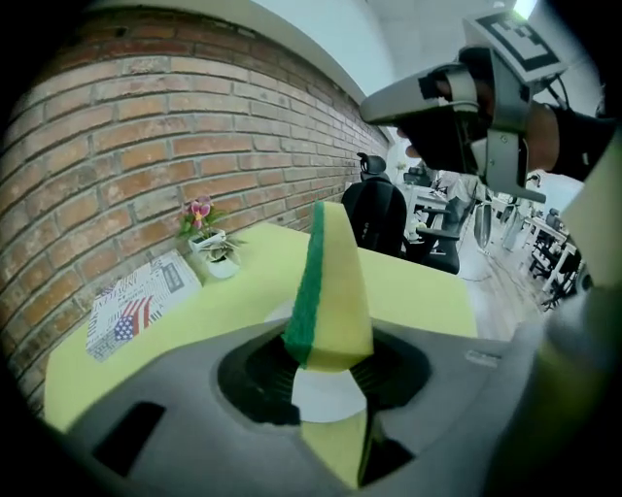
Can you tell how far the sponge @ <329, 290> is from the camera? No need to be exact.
9 centimetres
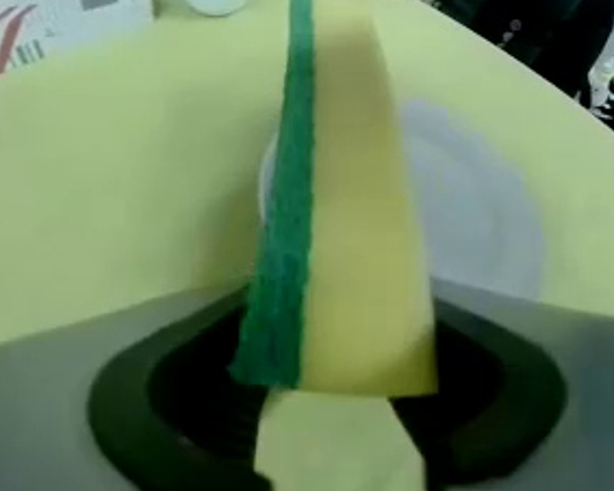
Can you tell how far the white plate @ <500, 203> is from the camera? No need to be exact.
17 centimetres
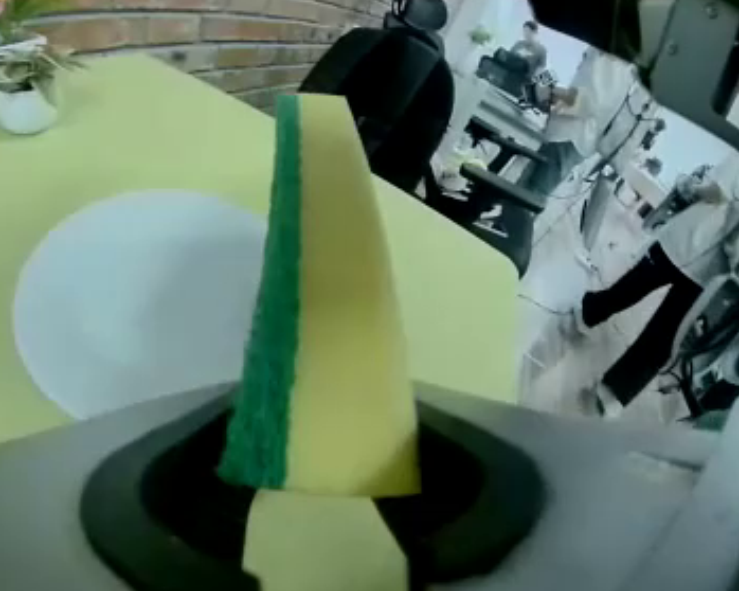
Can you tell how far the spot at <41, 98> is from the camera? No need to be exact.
13 centimetres
